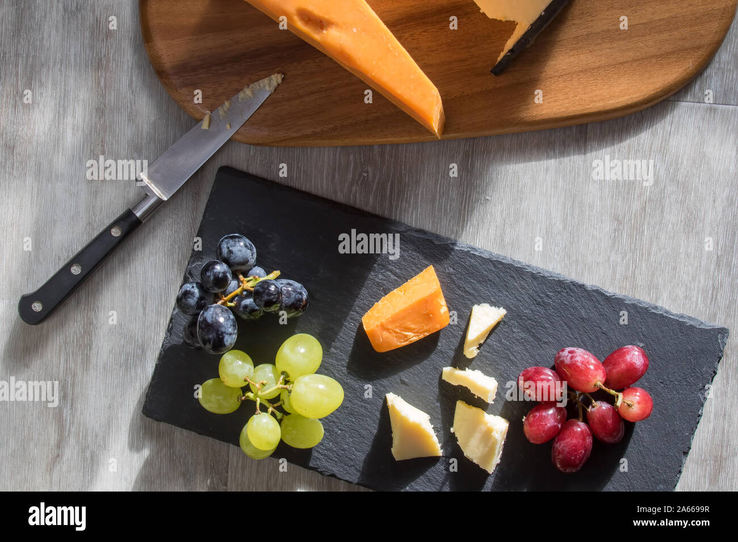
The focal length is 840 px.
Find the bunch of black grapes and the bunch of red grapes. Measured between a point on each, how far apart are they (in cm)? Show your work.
Bunch of black grapes: pixel (235, 296), depth ≈ 47.5 cm
Bunch of red grapes: pixel (597, 410), depth ≈ 47.7 cm
Offset across the image ≈ 21.5 cm
Depth offset = 47.7 - 47.5 = 0.2 cm
Distance = √(offset across the image² + depth offset²) = √(21.5² + 0.2²) = 21.5 cm
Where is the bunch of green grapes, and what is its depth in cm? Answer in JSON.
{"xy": [279, 385], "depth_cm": 46.0}
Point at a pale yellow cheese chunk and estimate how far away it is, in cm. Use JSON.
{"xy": [479, 435], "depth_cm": 48.6}
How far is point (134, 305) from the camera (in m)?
0.511
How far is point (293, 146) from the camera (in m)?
0.503
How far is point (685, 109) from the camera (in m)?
0.506
